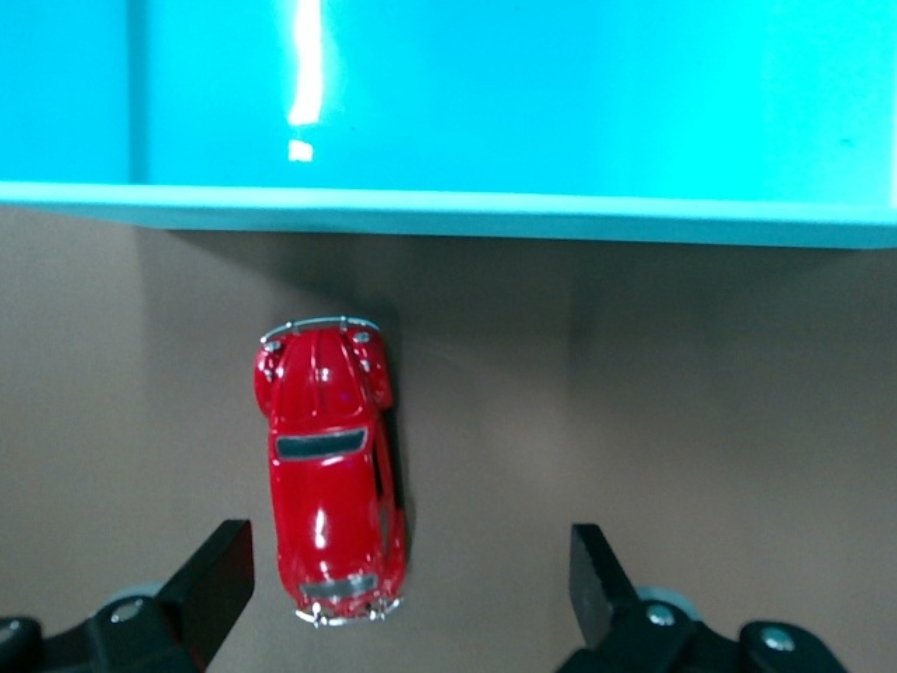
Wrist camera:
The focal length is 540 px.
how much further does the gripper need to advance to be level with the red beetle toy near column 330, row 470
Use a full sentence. The fingertips would draw even with the red beetle toy near column 330, row 470 after a forward move of 2.1 centimeters.
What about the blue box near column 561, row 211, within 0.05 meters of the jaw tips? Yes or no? No.
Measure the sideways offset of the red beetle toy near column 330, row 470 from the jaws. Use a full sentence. The side offset from the fingertips to the red beetle toy near column 330, row 470 works out to 3.0 centimeters left.
